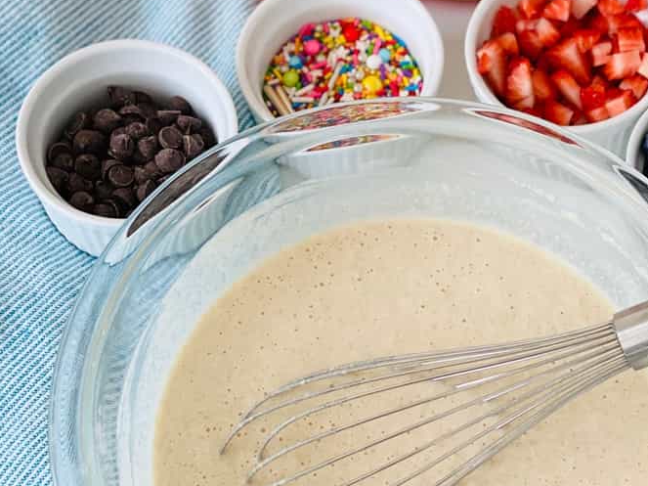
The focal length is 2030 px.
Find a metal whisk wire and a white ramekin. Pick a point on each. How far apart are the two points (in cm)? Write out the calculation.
Metal whisk wire: pixel (432, 388), depth ≈ 80.4 cm
White ramekin: pixel (90, 91), depth ≈ 86.5 cm
Difference across the image ≈ 19.0 cm
Depth difference = 86.5 − 80.4 = 6.1 cm
Distance = √(difference across the image² + depth difference²) = √(19.0² + 6.1²) = 20.0 cm
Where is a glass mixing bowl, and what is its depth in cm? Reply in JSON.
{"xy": [321, 198], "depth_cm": 85.1}
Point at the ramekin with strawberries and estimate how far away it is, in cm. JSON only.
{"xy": [573, 48], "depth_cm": 87.6}
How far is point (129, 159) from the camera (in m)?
0.848
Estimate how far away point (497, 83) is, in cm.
87.2
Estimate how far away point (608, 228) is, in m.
0.842
